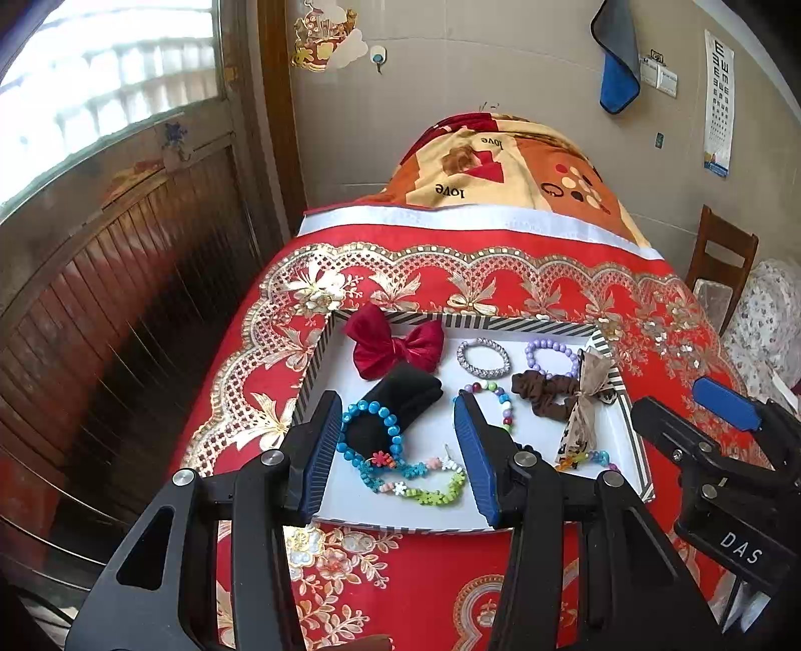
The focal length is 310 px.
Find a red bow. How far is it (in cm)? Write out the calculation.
Location: (376, 351)
Edge pixels: (356, 342), (443, 332)
Apparent size = √((443 - 356)² + (342 - 332)²) = 88 px
True size ≈ 9.4 cm
Distance = focal length · true size / apparent size = 310 · 9.4 / 88 = 33.1 cm
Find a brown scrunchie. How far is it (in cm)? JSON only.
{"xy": [529, 385], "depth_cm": 28.5}
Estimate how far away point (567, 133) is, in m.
0.58
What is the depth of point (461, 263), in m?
0.43
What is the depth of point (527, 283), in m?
0.42
